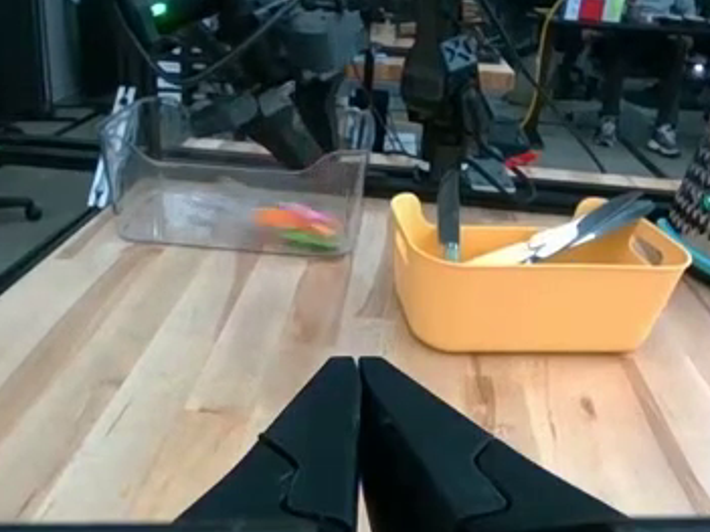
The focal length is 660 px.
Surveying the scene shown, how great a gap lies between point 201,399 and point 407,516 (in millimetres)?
351

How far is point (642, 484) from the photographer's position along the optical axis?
374 mm

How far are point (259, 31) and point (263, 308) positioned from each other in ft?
0.68

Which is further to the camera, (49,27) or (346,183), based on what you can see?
(49,27)

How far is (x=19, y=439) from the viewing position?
358 millimetres

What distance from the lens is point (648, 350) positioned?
508mm

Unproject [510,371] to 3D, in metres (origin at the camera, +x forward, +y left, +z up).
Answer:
(0.468, -0.108, -0.074)

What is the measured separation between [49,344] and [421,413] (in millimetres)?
428

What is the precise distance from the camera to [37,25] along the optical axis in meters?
3.51

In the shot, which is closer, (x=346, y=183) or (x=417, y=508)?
(x=417, y=508)

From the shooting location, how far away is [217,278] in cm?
56.1

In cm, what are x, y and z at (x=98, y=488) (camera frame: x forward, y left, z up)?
(33.3, 13.5, -11.7)

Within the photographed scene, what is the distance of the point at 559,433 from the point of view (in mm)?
409

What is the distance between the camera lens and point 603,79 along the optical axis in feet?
12.01

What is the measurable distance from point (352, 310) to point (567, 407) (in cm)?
17.8

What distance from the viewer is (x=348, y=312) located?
0.53m

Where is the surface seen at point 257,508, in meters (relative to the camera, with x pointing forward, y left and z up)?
(0.059, 0.009, -0.022)

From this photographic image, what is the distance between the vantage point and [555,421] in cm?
41.9

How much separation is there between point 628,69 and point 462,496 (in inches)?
155.01

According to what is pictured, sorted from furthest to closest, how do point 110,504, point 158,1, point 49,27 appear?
point 49,27, point 158,1, point 110,504

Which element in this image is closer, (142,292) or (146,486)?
(146,486)

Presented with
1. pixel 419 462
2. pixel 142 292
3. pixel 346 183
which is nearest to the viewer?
pixel 419 462

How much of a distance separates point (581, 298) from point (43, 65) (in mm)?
3793
